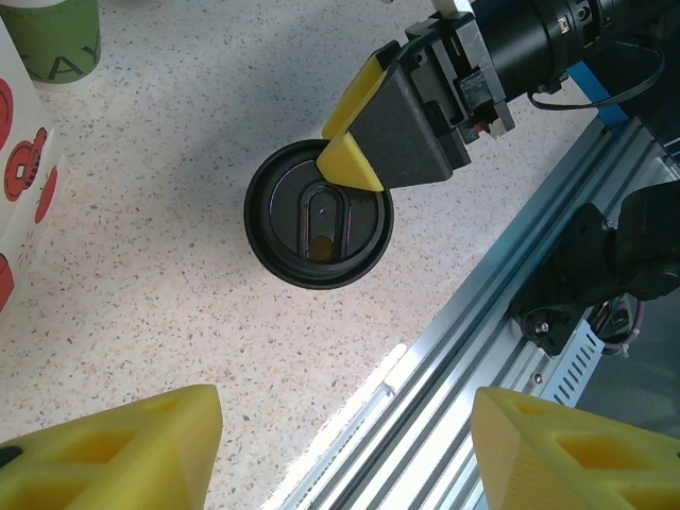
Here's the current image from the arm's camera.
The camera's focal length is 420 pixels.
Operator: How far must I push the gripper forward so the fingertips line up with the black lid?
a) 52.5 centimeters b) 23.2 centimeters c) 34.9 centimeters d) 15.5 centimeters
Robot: d) 15.5 centimeters
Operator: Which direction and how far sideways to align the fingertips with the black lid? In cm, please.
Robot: left: 1.8 centimeters
